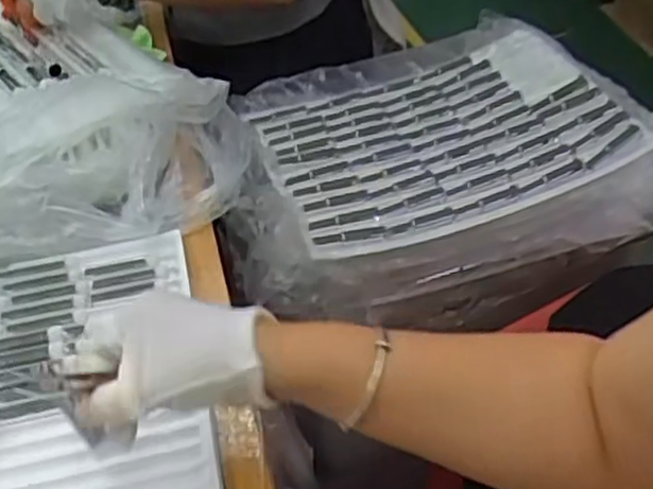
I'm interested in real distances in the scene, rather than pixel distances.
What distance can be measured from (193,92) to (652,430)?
0.531 metres

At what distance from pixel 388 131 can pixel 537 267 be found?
251 millimetres

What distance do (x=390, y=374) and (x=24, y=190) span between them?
1.273ft

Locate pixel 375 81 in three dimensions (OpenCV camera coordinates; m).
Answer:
(0.067, -0.224, 1.059)

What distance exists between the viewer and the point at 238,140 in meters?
0.796

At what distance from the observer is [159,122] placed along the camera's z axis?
0.741 metres

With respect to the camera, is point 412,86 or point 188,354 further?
point 412,86

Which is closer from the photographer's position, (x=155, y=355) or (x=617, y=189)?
(x=155, y=355)

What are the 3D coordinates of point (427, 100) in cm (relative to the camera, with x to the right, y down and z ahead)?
(13.3, -19.0, 101.2)

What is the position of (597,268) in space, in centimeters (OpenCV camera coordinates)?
(35.0, 3.2, 98.2)

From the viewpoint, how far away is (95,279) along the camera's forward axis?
2.069 ft

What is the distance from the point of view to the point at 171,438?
19.71 inches

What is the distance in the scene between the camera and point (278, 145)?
3.088 ft

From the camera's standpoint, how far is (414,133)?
37.79 inches

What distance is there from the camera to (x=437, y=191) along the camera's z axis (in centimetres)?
86.7

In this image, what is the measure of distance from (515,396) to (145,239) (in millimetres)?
374

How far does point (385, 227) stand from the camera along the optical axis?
0.827m

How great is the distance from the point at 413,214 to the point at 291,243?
149mm

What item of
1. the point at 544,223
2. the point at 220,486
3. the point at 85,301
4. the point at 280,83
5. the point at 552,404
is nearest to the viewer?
the point at 552,404

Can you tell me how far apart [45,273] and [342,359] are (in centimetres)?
33.1

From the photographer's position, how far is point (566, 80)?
3.196 ft

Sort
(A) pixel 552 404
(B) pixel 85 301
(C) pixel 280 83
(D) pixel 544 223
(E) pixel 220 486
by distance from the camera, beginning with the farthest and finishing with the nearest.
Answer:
(C) pixel 280 83 > (D) pixel 544 223 > (B) pixel 85 301 > (E) pixel 220 486 > (A) pixel 552 404

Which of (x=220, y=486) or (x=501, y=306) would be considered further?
(x=501, y=306)
